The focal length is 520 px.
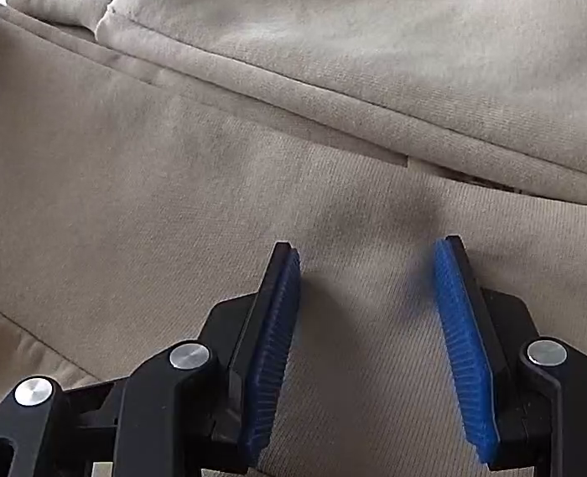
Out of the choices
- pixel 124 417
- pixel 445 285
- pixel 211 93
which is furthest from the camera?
pixel 211 93

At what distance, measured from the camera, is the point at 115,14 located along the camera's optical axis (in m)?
0.15

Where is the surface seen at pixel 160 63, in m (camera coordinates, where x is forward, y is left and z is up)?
(0.148, 0.042, 0.052)

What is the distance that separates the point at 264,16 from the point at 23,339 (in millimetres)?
119

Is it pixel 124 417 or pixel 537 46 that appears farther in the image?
pixel 537 46

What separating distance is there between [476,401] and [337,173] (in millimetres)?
68

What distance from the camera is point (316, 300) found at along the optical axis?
0.388 feet

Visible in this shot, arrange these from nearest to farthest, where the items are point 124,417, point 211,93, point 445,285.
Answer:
point 124,417
point 445,285
point 211,93

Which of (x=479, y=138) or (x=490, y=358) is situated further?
(x=479, y=138)

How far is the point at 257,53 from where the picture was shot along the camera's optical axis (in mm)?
137

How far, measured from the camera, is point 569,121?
110 mm

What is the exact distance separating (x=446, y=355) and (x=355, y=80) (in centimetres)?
7.2

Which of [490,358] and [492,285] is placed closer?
[490,358]

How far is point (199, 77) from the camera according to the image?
0.470 ft

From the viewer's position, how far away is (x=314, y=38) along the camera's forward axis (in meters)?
0.14

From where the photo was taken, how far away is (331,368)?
0.11m

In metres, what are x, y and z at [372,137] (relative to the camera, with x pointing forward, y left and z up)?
(0.127, -0.020, 0.025)

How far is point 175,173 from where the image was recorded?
0.446 ft

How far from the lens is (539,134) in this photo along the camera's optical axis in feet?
0.37

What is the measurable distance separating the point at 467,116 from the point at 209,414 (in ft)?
0.29

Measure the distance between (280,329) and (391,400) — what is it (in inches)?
1.18

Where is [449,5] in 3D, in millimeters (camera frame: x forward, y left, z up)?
(135, -45, 68)
